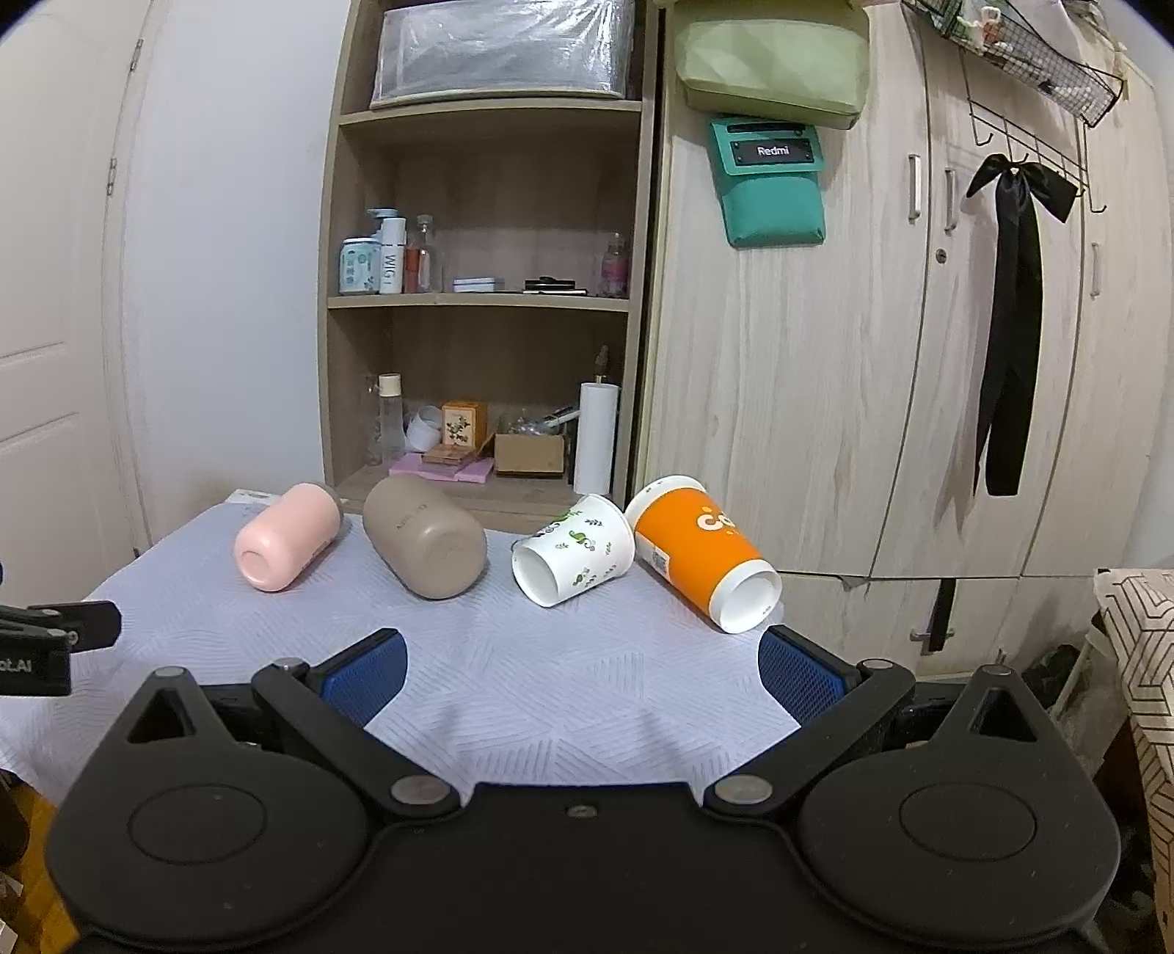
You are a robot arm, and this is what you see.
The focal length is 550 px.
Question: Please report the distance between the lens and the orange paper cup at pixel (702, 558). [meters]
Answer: 0.410 meters

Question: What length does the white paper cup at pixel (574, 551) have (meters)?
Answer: 0.099 meters

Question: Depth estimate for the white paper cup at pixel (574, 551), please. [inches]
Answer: 16.1 inches

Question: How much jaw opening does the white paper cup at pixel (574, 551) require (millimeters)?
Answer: 59 millimeters

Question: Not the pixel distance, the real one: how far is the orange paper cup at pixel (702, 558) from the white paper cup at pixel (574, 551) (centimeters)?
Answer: 9.7 centimeters

